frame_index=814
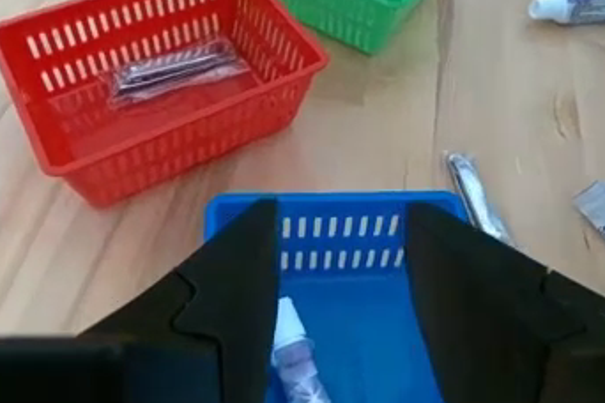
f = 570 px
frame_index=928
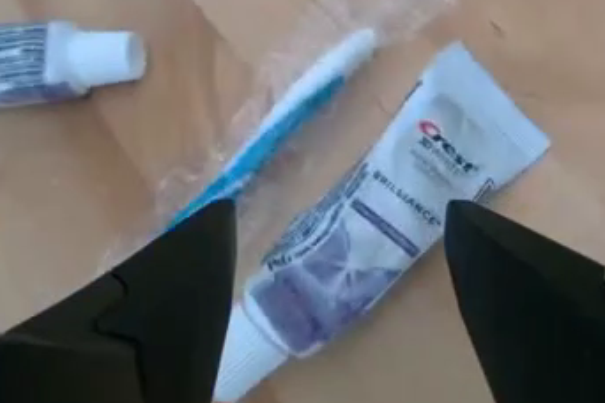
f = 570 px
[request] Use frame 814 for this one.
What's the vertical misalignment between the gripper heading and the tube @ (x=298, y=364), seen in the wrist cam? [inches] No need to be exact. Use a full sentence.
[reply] In gripper coordinates, the vertical delta from the gripper's pointing axis to the tube @ (x=298, y=364) is 4 in down.
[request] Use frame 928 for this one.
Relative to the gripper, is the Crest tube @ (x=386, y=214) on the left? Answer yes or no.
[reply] no
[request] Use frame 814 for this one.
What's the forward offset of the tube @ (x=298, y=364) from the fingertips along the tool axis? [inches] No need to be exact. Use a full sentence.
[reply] Looking down the gripper's axis, the fingertips are behind the tube @ (x=298, y=364) by 3 in.
